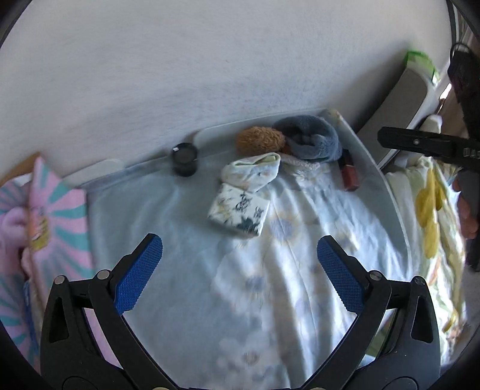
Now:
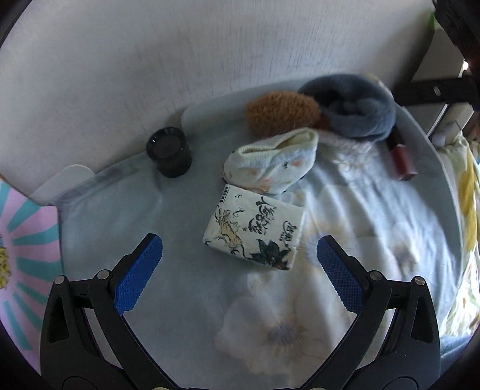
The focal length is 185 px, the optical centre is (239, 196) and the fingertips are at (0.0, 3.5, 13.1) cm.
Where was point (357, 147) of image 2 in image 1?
[308, 166]
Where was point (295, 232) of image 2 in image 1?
[262, 213]
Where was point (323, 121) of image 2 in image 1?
[286, 148]
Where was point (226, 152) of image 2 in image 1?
[222, 163]
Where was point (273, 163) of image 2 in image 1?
[252, 172]
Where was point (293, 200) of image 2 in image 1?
[262, 197]
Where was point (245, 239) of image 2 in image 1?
[233, 215]
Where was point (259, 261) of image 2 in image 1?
[241, 228]
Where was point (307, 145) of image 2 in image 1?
[273, 163]
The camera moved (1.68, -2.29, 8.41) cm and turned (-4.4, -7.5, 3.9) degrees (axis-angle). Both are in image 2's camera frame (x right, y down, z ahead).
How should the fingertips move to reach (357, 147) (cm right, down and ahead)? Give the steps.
In image 1: (308, 166)
Lens distortion: too large to triangulate
Estimated depth ≈ 14.7 cm
Right of the camera ≈ 11.4 cm
Down from the camera ≈ -4.7 cm
From the fingertips = (right, down, depth) - fingertips = (11.4, -4.7, 14.7) - (0.0, 3.5, 13.1) = (11.4, -8.2, 1.6) cm
Is that point where the fingertips would close? no
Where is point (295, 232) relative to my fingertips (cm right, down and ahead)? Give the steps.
In image 1: (262, 213)
Lens distortion: small
Corrected for the turn = (262, 213) rotated by (4.4, 7.5, -3.9) degrees = (288, 197)
Disparity in y = 197 - 232 = -35 px
Pixels from centre = 197 - 196 = 1 px
Depth = (focal length · move down - pixels from centre · move ahead) / disparity = (185 · (-2.29) - 1 · 8.41) / (-35) = (-423.65 - 8.41) / (-35) = -432.06 / (-35) = 12.3 cm
Right of the camera ≈ 3.9 cm
Down from the camera ≈ 2.5 cm
From the fingertips = (right, down, depth) - fingertips = (3.9, 2.5, 12.3) - (0.0, 3.5, 13.1) = (3.9, -1.0, -0.8) cm
Is that point where the fingertips would close? maybe
